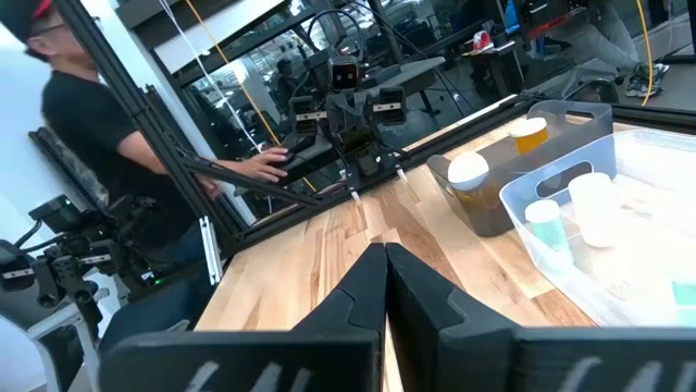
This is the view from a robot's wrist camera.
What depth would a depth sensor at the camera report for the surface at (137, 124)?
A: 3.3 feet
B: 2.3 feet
B
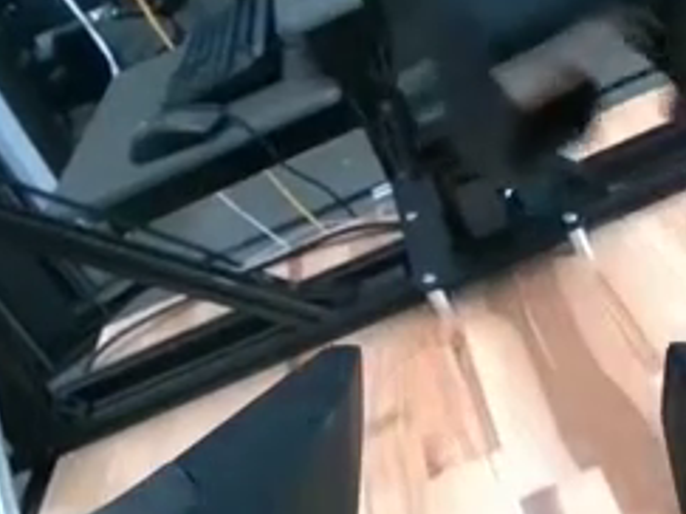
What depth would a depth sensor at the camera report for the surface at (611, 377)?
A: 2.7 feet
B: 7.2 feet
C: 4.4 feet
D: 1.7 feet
D
